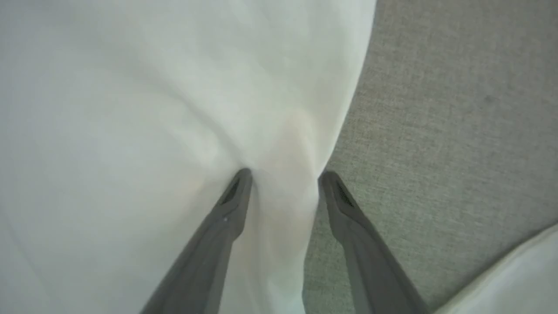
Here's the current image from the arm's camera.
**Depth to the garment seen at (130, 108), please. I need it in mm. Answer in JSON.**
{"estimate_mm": 95}

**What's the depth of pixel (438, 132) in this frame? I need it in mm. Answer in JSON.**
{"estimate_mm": 103}

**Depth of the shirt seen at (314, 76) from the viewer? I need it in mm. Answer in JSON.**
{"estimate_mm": 95}

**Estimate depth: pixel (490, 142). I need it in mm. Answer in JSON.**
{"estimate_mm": 105}

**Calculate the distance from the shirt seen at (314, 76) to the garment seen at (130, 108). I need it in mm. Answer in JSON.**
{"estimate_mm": 83}

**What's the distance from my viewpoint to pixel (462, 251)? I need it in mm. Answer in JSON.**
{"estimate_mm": 106}

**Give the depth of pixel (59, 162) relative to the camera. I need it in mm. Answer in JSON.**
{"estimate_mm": 96}

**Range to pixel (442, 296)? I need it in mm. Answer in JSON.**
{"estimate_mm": 106}

